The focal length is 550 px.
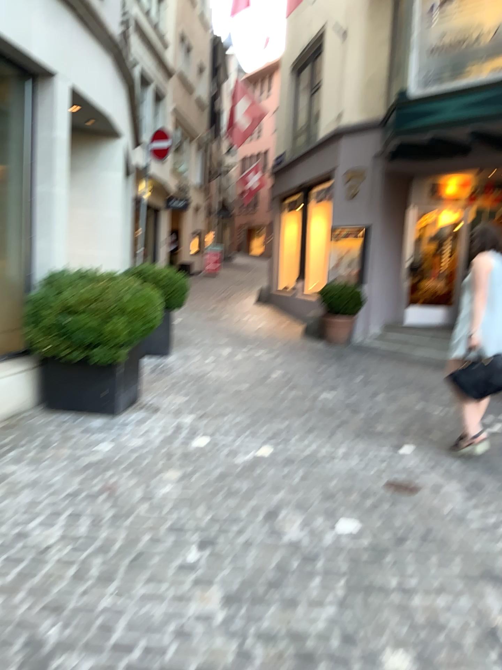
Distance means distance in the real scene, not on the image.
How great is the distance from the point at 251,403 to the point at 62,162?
8.60ft

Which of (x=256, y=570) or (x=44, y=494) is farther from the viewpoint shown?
(x=44, y=494)

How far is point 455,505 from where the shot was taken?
3115 mm

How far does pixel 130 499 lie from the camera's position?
9.82ft

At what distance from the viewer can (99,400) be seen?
14.2ft

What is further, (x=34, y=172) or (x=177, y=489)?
(x=34, y=172)

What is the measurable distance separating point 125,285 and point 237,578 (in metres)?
2.74

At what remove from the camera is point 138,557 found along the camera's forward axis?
2.46m

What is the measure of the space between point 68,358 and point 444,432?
2.86 m

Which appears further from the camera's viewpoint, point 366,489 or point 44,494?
point 366,489

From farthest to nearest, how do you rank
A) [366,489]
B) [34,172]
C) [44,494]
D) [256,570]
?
[34,172] → [366,489] → [44,494] → [256,570]

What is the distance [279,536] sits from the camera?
277 centimetres

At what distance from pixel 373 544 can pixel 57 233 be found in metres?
3.49

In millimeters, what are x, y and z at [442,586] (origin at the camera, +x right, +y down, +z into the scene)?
(833, 1122, 2410)

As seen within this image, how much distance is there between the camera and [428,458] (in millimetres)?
3758

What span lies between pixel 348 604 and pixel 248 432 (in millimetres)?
2123

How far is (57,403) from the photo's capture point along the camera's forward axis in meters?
4.37

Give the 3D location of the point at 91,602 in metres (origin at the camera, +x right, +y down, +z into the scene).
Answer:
(-0.60, 1.04, 2.11)

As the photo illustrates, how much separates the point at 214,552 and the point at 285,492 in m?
0.82

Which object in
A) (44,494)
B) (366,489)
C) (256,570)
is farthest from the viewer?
(366,489)

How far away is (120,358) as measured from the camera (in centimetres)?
430

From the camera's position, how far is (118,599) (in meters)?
2.14

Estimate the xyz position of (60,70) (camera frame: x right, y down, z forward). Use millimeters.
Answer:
(-1565, -2116, 4574)
